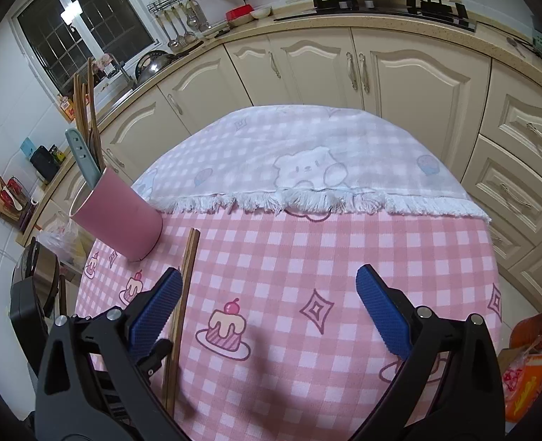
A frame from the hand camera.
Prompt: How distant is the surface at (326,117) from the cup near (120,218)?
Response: Approximately 284 mm.

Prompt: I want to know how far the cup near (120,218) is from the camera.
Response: Approximately 203 mm.

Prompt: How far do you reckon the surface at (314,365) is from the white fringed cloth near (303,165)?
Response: Approximately 190 mm.

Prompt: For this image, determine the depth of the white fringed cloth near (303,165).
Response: Approximately 228 mm.

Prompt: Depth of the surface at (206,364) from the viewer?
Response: Approximately 152 mm.

